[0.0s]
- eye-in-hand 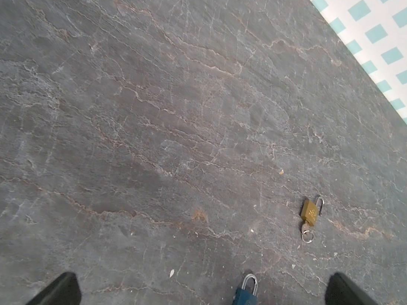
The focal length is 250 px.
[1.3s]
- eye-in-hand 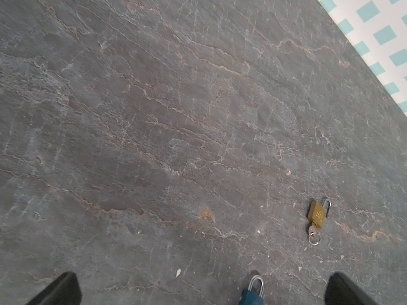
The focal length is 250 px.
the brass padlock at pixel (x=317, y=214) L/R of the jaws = Right
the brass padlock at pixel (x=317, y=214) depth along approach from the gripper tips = 0.198 m
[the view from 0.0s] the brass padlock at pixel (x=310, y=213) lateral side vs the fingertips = Right
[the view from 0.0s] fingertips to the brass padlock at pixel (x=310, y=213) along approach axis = 0.202 m
